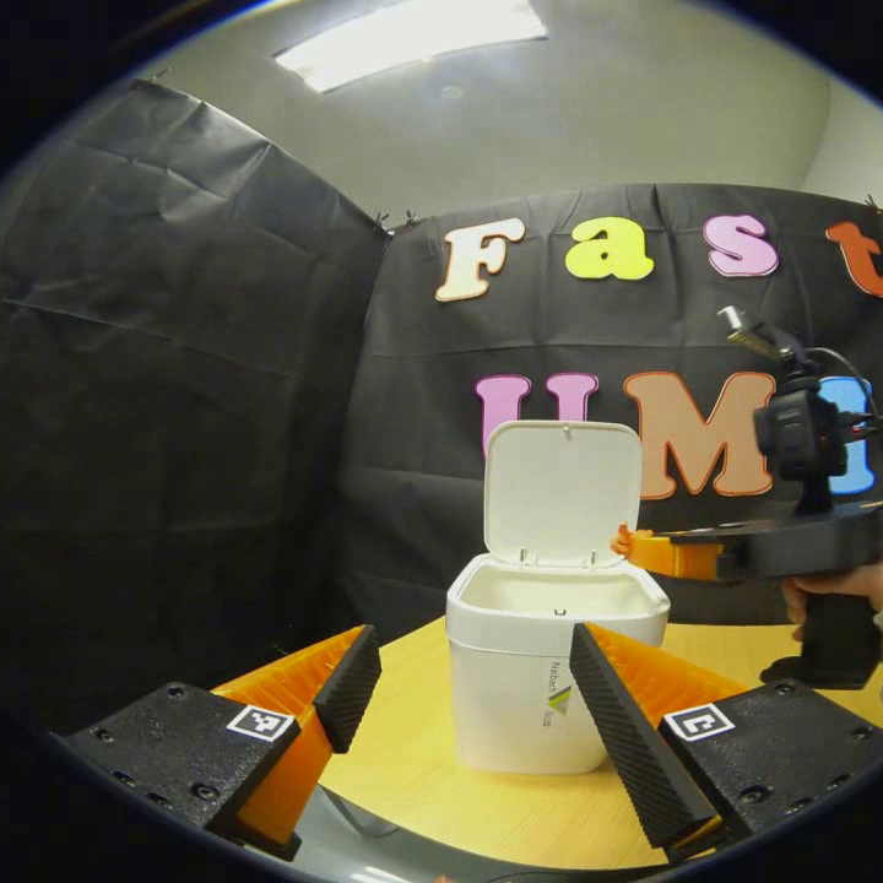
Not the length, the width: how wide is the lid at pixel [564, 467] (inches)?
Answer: 7.2
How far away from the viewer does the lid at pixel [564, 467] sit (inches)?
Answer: 16.9
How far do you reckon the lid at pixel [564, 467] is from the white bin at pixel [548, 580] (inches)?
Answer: 6.1
